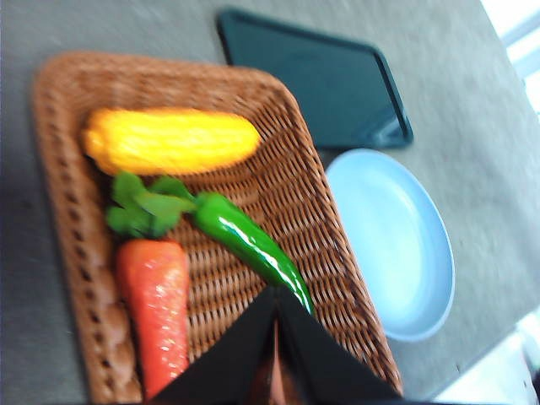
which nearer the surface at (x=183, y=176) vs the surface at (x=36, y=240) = surface at (x=36, y=240)
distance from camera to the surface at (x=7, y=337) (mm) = 218
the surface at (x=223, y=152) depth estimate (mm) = 289
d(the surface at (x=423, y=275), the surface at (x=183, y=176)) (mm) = 303
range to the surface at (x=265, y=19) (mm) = 442
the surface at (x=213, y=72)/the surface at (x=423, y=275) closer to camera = surface at (x=213, y=72)
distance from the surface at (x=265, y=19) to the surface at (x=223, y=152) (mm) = 231
